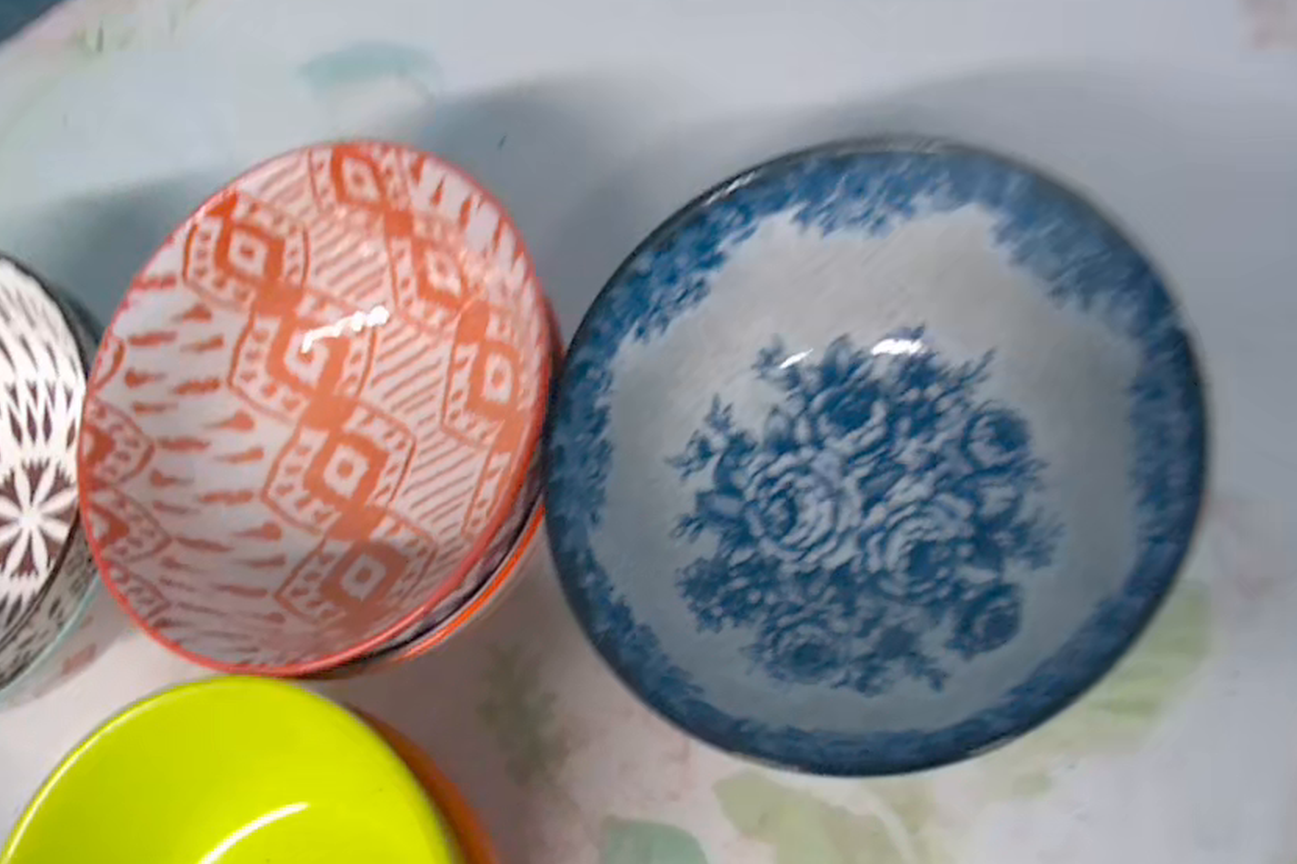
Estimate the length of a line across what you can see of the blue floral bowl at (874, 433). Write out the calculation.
Actual size ≈ 12.1 cm
Edge pixels: (544, 458), (1205, 458)
Size in pixels = 1205 - 544 = 661 px
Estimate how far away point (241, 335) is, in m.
0.282
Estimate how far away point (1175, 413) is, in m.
0.185
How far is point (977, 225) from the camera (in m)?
0.216
